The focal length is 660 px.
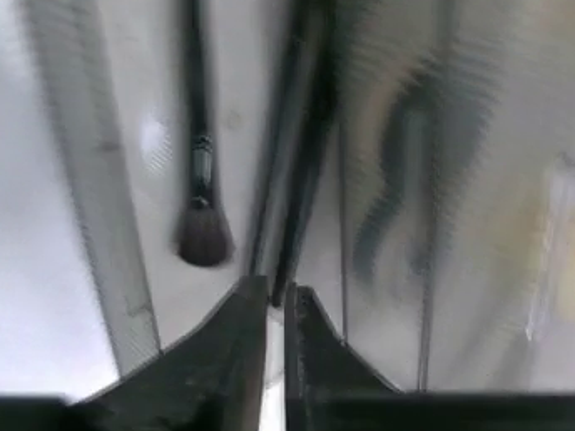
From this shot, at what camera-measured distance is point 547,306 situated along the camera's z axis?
223 mm

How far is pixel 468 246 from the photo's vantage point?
0.238 m

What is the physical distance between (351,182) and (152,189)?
0.284 ft

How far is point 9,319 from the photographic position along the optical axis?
265 millimetres

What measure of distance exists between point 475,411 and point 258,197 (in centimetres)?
30.2

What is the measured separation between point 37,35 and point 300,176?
0.148 metres

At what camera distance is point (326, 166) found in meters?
0.315

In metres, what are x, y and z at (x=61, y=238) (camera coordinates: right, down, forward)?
(-0.092, 0.009, 0.267)

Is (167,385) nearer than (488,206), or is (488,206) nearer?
(167,385)

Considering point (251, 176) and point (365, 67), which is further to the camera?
point (251, 176)

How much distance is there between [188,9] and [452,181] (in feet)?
0.413

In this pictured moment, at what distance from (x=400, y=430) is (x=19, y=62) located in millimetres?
229

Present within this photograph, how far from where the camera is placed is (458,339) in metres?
0.267

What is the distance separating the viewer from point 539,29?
0.182m

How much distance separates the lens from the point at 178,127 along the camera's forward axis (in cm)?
28.5

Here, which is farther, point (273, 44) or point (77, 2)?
point (273, 44)

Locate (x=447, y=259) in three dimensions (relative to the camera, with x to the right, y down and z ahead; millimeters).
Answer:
(61, 17, 250)

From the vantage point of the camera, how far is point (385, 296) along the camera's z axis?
0.292 metres

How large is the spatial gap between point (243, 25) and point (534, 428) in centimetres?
27.2

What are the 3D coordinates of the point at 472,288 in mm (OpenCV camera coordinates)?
(70, 27, 247)

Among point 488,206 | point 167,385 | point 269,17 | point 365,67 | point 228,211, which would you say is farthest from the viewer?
point 228,211

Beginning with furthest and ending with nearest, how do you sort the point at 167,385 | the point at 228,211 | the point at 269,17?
the point at 228,211, the point at 269,17, the point at 167,385

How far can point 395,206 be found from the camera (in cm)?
26.2
